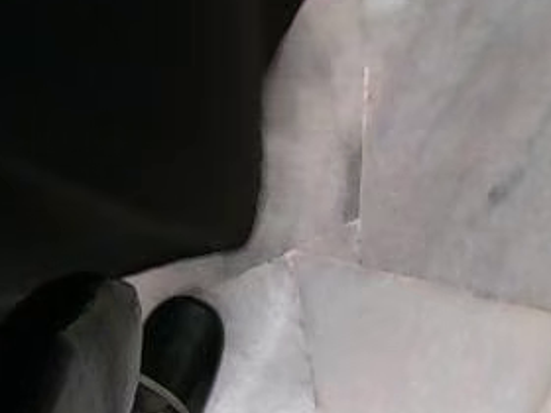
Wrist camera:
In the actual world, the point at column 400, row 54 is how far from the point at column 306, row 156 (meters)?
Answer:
0.117 metres
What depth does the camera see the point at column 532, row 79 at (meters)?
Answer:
0.675 metres
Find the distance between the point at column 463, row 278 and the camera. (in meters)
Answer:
0.659 metres
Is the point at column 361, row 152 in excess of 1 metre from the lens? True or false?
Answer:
false
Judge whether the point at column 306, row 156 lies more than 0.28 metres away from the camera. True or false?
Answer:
true
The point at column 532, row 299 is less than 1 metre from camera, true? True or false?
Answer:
true
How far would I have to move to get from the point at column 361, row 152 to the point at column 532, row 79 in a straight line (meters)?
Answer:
0.160 metres
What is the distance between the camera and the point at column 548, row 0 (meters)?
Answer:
0.683 metres
